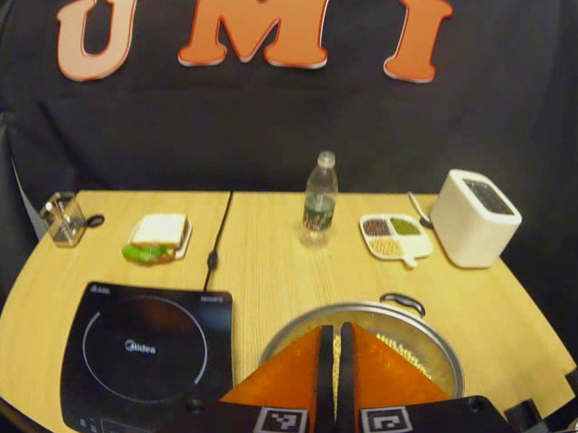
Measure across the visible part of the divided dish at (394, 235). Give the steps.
Physical size ≈ 16.2 cm
Edges: (360, 228), (432, 247)
Size in pixels = sqrt((432 - 360)^2 + (247 - 228)^2) = 74 px
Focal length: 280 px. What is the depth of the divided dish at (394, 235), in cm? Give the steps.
Depth = focal length * physical size / size in pixels = 280 * 16.2 / 74 = 61.3 cm
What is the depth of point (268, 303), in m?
0.409
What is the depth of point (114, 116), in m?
0.519
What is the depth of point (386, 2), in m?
0.463
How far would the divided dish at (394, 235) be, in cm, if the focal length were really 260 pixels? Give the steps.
Depth = focal length * physical size / size in pixels = 260 * 16.2 / 74 = 56.9 cm
